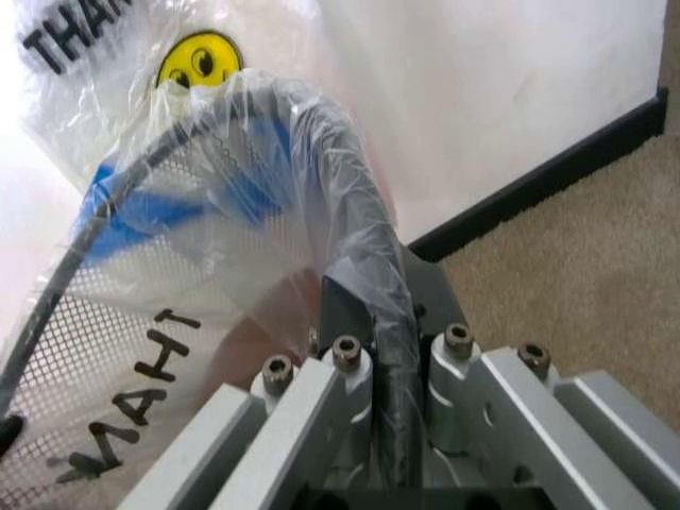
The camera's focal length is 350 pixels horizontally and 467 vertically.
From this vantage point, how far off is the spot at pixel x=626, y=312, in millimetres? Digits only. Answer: 409
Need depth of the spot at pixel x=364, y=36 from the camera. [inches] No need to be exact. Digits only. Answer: 15
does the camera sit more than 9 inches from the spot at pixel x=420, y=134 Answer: yes
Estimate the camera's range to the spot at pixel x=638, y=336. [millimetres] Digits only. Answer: 392
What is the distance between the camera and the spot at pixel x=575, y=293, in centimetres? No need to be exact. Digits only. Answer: 45
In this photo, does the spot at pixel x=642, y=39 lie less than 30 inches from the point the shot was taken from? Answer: yes
